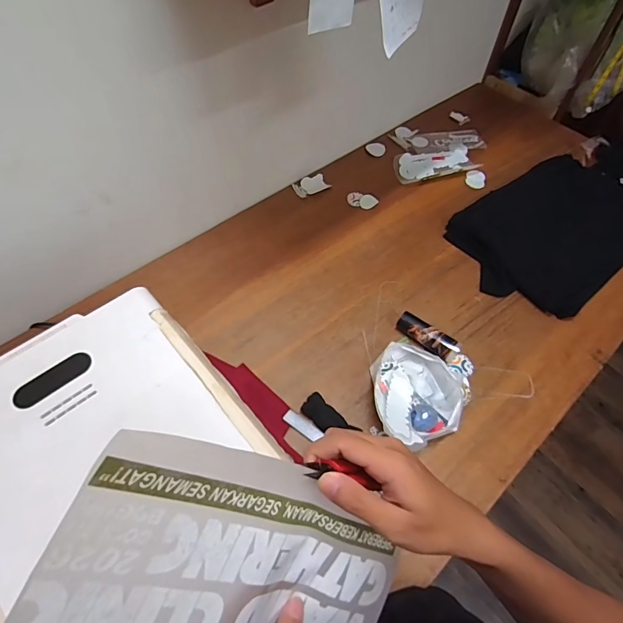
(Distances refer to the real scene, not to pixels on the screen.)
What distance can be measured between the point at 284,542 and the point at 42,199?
84.0 cm

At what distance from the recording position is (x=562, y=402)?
0.86 metres

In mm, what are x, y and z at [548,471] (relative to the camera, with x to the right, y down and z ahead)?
(913, 617, 1553)

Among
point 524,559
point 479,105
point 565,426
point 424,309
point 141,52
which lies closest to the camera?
point 524,559

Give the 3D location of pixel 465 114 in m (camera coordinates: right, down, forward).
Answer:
(0.542, -0.695, 1.422)

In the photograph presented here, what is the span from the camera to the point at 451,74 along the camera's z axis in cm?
140.6

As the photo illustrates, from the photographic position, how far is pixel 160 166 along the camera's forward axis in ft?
3.00

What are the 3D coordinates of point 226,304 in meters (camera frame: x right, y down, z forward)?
(-0.200, -0.017, 0.955)

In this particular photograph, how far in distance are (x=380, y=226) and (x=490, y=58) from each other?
0.92 meters

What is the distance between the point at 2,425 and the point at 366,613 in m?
0.59

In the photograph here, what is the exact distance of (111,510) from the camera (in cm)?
20.5

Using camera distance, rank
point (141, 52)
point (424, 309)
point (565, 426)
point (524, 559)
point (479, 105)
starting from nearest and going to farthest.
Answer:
point (524, 559) → point (141, 52) → point (424, 309) → point (479, 105) → point (565, 426)

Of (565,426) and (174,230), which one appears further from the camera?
(565,426)

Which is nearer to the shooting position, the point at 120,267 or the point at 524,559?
the point at 524,559

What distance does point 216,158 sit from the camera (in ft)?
3.32

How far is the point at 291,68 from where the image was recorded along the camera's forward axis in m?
1.04

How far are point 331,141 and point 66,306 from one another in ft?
2.81

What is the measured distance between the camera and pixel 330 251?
105.3cm

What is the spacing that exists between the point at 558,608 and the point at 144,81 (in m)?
1.00

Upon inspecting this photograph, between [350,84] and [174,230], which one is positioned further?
[350,84]

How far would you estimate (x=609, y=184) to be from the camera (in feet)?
3.91

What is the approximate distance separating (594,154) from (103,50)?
1373 mm

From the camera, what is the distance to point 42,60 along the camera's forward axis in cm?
66.9
